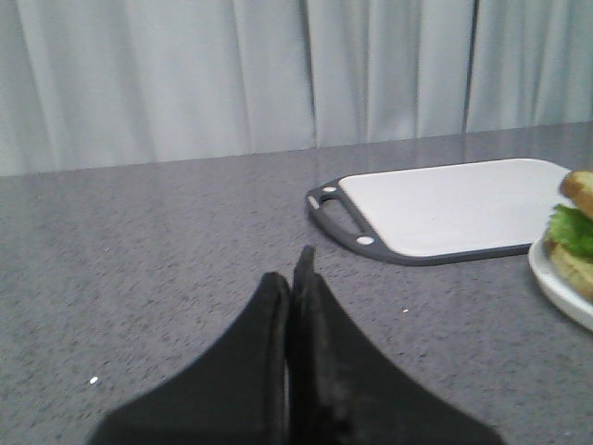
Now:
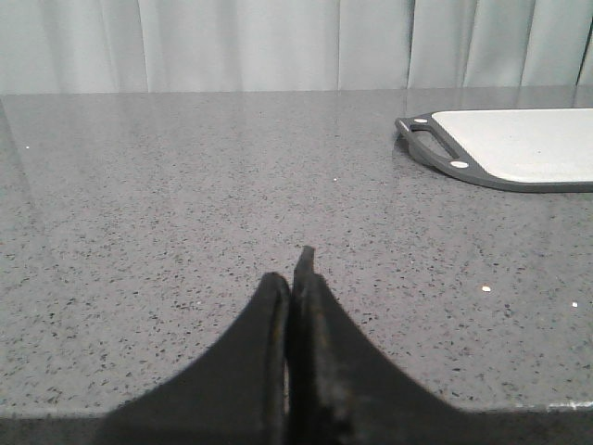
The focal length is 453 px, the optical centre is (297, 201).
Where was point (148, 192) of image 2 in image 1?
[62, 305]
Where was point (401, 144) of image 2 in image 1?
[313, 219]
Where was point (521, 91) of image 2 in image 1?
[417, 144]
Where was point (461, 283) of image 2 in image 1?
hidden
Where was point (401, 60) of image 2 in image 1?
[309, 123]
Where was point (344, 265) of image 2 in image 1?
hidden
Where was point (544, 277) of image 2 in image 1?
[442, 363]
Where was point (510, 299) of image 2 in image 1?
hidden
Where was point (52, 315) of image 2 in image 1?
out of view
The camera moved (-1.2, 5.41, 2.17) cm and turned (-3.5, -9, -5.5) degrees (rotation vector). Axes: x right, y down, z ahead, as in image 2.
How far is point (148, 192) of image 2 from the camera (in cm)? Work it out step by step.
Same point in image 1: (62, 305)
Lens distortion: small
Without the rotation = (62, 305) rotated by (3.5, 9, 5.5) degrees = (141, 253)
Disparity in y = 253 − 192 = 61 px
Pixels from centre = 253 − 201 = 52 px
Depth = (focal length × move down − pixels from centre × move ahead) / disparity = (453 × 5.41 − 52 × 2.17) / 61 = (2450.73 − 112.84) / 61 = 2337.89 / 61 = 38.3 cm
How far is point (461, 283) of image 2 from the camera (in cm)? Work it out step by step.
Same point in image 1: hidden, so can't triangulate
Estimated depth ≈ 26.1 cm
